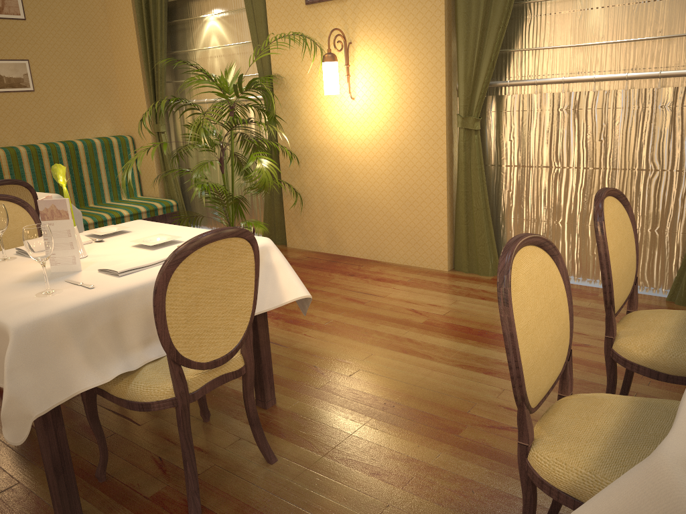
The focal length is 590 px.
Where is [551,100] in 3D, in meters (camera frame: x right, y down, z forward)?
(1.35, -1.02, 3.87)

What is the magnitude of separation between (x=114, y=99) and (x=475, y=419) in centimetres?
554

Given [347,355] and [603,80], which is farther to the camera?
[603,80]

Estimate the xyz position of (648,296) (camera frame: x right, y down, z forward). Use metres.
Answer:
(1.90, 0.25, 3.70)

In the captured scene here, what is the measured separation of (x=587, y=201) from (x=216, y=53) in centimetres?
372

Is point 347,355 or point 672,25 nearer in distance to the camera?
point 347,355

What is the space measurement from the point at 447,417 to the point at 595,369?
33.4 inches

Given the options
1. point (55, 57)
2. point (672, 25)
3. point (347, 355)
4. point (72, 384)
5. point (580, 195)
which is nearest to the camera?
point (72, 384)

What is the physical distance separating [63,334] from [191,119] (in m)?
4.68

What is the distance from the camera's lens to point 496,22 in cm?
378

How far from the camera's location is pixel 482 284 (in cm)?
411

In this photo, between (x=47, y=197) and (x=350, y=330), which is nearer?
(x=47, y=197)

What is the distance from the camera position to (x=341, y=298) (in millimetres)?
4006

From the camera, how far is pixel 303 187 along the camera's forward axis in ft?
16.9

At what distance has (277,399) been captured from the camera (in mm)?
2725

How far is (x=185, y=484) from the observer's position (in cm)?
216

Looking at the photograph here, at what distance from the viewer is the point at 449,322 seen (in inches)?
137

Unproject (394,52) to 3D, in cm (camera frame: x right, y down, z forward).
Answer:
(37, -147, 427)

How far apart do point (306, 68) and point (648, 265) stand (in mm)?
2915

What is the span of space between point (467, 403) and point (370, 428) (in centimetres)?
46

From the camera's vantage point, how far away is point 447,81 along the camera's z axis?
410cm

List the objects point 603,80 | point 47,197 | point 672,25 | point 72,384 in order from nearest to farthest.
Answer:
point 72,384, point 47,197, point 672,25, point 603,80

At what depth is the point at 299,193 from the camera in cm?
504
